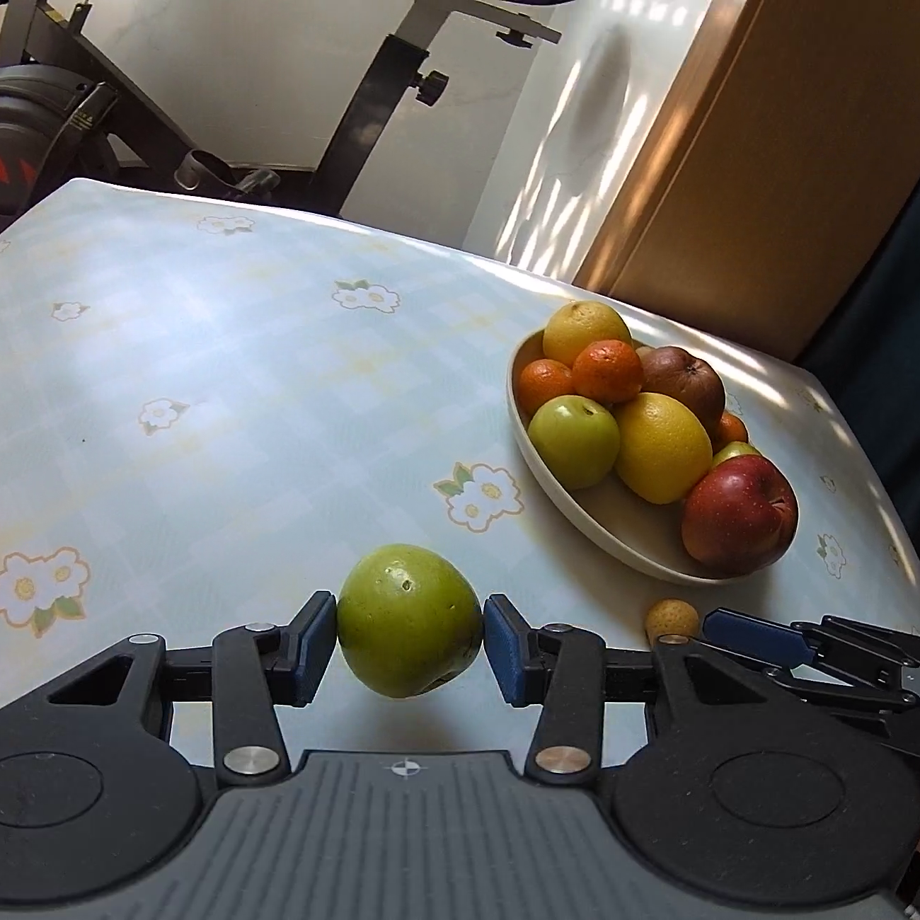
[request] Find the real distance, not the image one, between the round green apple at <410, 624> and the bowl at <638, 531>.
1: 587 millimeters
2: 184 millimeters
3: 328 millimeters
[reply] 2: 184 millimeters
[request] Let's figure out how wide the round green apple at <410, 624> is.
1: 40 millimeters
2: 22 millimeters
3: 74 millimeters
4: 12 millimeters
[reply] 1: 40 millimeters
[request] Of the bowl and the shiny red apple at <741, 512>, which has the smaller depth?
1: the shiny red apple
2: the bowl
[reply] 1: the shiny red apple
